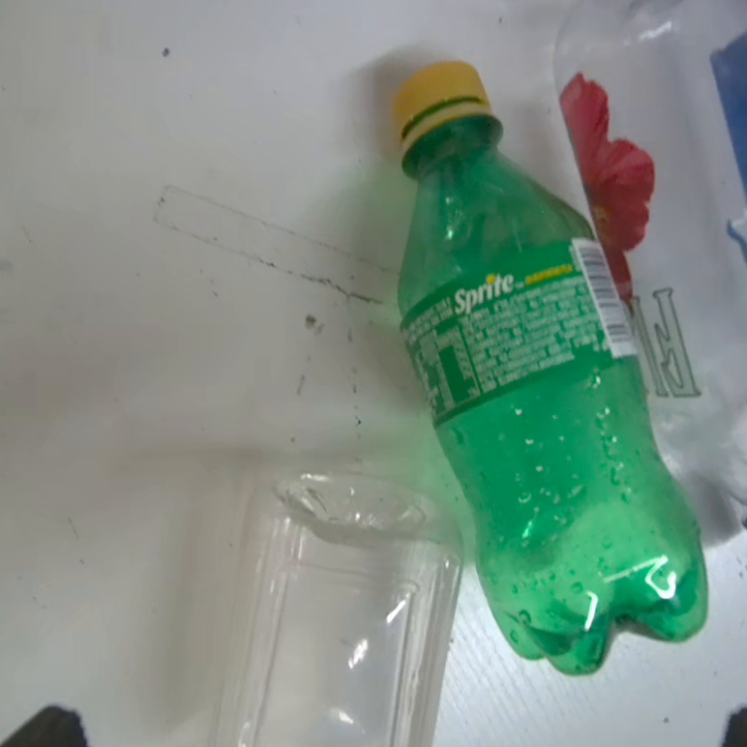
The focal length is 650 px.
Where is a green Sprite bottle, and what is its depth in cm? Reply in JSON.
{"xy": [535, 401], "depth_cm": 16.1}
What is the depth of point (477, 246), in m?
0.17
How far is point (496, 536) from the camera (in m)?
0.17
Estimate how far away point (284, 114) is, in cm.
21.0
